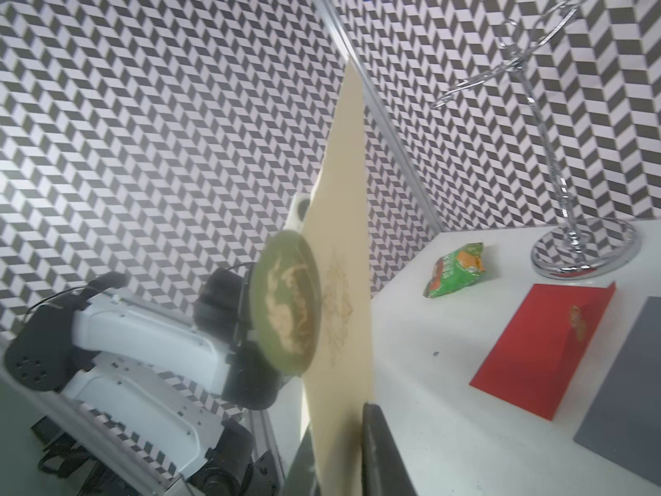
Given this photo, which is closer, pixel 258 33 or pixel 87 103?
pixel 87 103

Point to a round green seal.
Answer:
(285, 301)

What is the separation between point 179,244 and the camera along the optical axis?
24.92 inches

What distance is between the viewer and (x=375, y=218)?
2.709 feet

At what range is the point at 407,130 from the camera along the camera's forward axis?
0.783m

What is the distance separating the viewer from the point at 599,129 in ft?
1.501

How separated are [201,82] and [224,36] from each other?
0.114 m

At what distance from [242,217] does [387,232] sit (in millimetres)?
423

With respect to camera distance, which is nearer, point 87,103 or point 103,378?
point 103,378

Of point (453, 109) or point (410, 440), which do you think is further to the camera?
point (453, 109)

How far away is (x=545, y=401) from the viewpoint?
1.049ft

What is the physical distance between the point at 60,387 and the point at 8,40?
0.594 m

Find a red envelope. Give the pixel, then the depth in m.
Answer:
(545,347), 0.375 m

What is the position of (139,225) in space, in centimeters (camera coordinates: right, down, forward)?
(-41.4, -4.5, 60.1)

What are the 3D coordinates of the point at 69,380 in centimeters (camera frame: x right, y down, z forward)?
(-32.6, 15.4, 33.8)

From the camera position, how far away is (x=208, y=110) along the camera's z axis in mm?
646

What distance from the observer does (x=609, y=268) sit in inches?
16.26

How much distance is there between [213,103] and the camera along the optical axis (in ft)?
2.129

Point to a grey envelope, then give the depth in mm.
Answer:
(652, 377), 281 mm

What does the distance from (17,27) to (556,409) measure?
1012 mm
